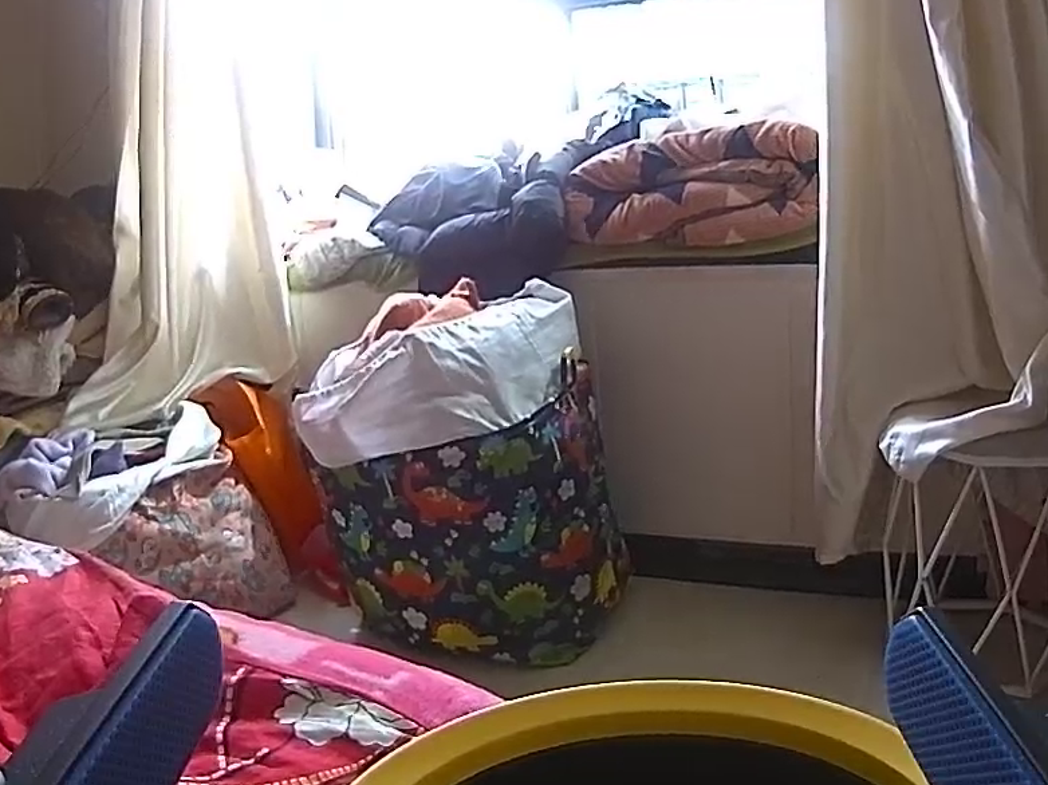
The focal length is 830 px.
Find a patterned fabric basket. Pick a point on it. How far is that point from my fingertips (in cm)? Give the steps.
Where the fingertips would meet: pixel (562, 613), depth ≈ 12.9 cm
Patterned fabric basket: pixel (481, 544), depth ≈ 129.8 cm
Forward = object depth - fingertip depth = 129.8 - 12.9 = 116.9 cm
Right of the fingertips ≈ -11.8 cm
Down from the fingertips ≈ 21.6 cm
Straight-line distance = sqrt(forward^2 + right^2 + down^2) = sqrt(116.9^2 + (-11.8)^2 + 21.6^2) = 119.5 cm
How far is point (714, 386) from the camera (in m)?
1.524
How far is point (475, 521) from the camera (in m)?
1.287
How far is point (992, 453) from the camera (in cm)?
101.3
